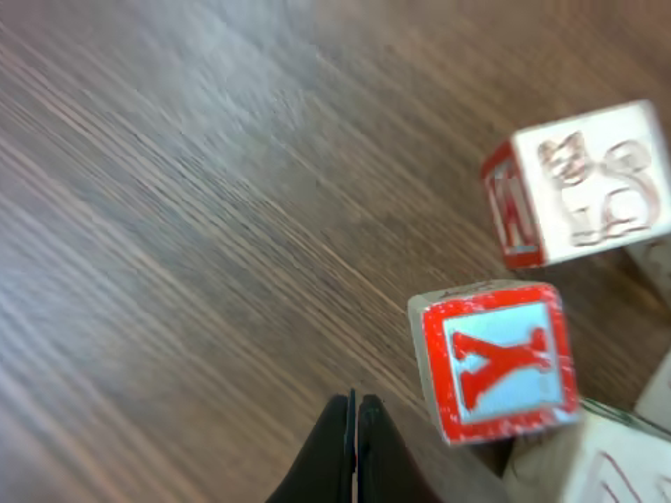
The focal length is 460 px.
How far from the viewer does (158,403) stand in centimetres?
13.0

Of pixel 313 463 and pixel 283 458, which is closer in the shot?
pixel 313 463

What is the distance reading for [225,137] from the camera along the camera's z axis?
131 millimetres

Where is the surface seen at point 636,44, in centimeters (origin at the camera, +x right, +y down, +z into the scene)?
(8.6, -5.9, 12.4)

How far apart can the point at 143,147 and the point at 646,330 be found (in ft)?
0.496

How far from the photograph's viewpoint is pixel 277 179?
0.130 metres

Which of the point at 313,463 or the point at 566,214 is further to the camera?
the point at 566,214

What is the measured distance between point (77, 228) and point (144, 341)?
0.038 m

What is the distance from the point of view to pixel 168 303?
5.14 inches

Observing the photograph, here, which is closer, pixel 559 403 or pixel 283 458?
pixel 559 403

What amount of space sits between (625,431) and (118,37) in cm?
16.6

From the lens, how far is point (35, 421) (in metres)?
0.132

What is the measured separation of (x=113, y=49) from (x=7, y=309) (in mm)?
81

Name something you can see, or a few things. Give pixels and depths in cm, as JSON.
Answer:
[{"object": "red line drawing", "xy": [585, 178], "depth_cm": 9.4}]

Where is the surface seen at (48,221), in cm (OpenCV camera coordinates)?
(-8.3, -0.9, 13.4)

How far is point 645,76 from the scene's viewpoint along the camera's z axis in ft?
0.406

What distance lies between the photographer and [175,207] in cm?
13.1

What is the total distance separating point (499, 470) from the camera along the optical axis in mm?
122
